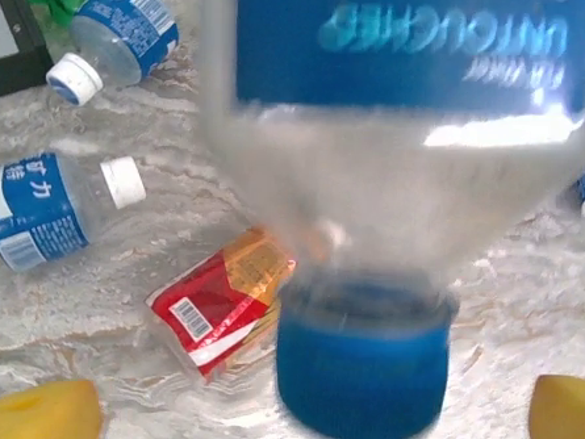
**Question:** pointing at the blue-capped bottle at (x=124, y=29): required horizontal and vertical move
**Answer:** left by 12.6 centimeters and up by 3.5 centimeters

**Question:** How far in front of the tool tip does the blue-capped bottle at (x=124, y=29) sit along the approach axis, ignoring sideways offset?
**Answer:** 29.3 centimeters

